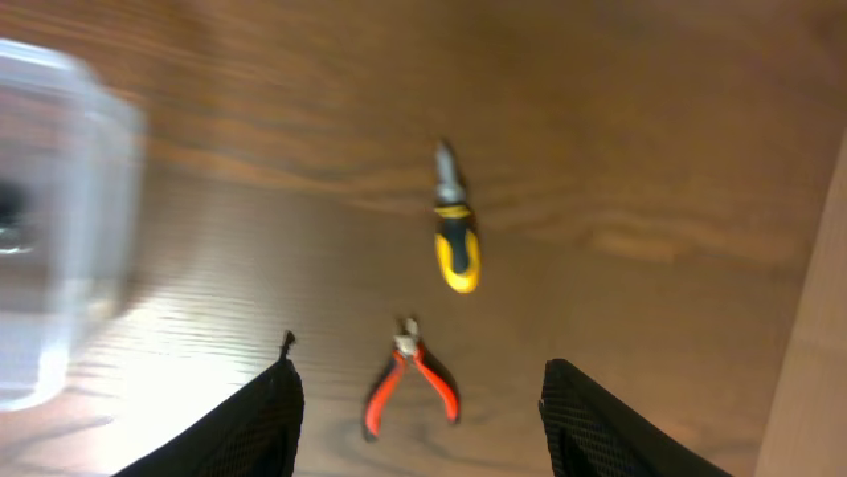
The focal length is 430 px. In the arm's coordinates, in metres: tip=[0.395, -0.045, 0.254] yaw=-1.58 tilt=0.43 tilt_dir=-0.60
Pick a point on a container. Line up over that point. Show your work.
Container: pixel (69, 126)
Spot straight below the gripper: (341, 255)
Offset right in the picture: about -0.186 m
Offset up in the picture: about 0.093 m
Picture right, in the arm's axes = (cos(yaw), sin(yaw)) = (cos(-1.58), sin(-1.58)) = (-0.009, -1.000)
Picture up, in the arm's axes = (-sin(yaw), cos(yaw)) = (1.000, -0.009)
Move = offset right * picture right + offset up * picture up = -0.186 * (-0.009, -1.000) + 0.093 * (1.000, -0.009) = (0.095, 0.185) m
New position = tip + move = (0.395, -0.045) + (0.095, 0.185) = (0.490, 0.140) m
Length of the move = sqrt(0.095^2 + 0.185^2) = 0.208 m
Lined up before the move (within 0.02 m)? 0.208 >= 0.02, so no
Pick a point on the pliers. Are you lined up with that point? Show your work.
Pliers: pixel (410, 350)
Spot straight below the gripper: (341, 255)
Offset right in the picture: about 0.058 m
Offset up in the picture: about -0.082 m
Picture right, in the arm's axes = (cos(yaw), sin(yaw)) = (cos(-1.58), sin(-1.58)) = (-0.009, -1.000)
Picture up, in the arm's axes = (-sin(yaw), cos(yaw)) = (1.000, -0.009)
Move = offset right * picture right + offset up * picture up = 0.058 * (-0.009, -1.000) + (-0.082) * (1.000, -0.009) = (-0.083, -0.057) m
New position = tip + move = (0.395, -0.045) + (-0.083, -0.057) = (0.312, -0.102) m
Length of the move = sqrt((-0.083)^2 + (-0.057)^2) = 0.101 m
Lined up (within 0.02 m)? 0.101 >= 0.02, so no
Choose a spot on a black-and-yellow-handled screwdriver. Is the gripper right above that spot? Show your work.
Black-and-yellow-handled screwdriver: pixel (457, 243)
Spot straight below the gripper: (341, 255)
Offset right in the picture: about 0.088 m
Offset up in the picture: about 0.011 m
Picture right, in the arm's axes = (cos(yaw), sin(yaw)) = (cos(-1.58), sin(-1.58)) = (-0.009, -1.000)
Picture up, in the arm's axes = (-sin(yaw), cos(yaw)) = (1.000, -0.009)
Move = offset right * picture right + offset up * picture up = 0.088 * (-0.009, -1.000) + 0.011 * (1.000, -0.009) = (0.010, -0.088) m
New position = tip + move = (0.395, -0.045) + (0.010, -0.088) = (0.405, -0.133) m
Length of the move = sqrt(0.010^2 + (-0.088)^2) = 0.089 m
Lined up (within 0.02 m)? 0.089 >= 0.02, so no
